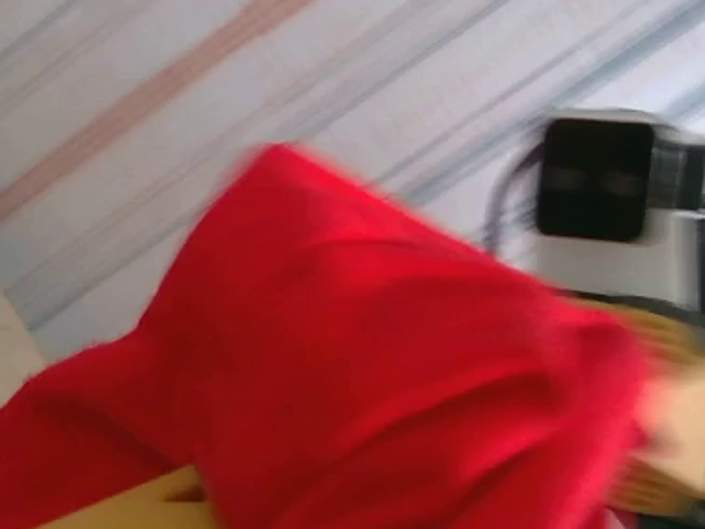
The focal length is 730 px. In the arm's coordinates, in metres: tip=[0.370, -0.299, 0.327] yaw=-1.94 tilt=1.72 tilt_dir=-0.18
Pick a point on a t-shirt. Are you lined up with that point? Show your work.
T-shirt: pixel (411, 410)
Where the gripper would land, going straight down: below the image
Gap right in the image: about -0.009 m
Gap up in the image: about -0.024 m (as if seen from straight overhead; perspective puts the point's pixel above the landing spot)
Image right, in the arm's axes = (cos(yaw), sin(yaw)) = (cos(-1.94), sin(-1.94)) = (-0.361, -0.933)
Image up, in the arm's axes = (-sin(yaw), cos(yaw)) = (0.933, -0.361)
Move = gap right * image right + gap up * image up = -0.009 * (-0.361, -0.933) + (-0.024) * (0.933, -0.361) = (-0.019, 0.017) m
Goal = tip + move = (0.370, -0.299) + (-0.019, 0.017) = (0.351, -0.282) m
Length of the move = sqrt((-0.019)^2 + 0.017^2) = 0.025 m
Lined up (within 0.02 m)? 0.025 >= 0.02, so no
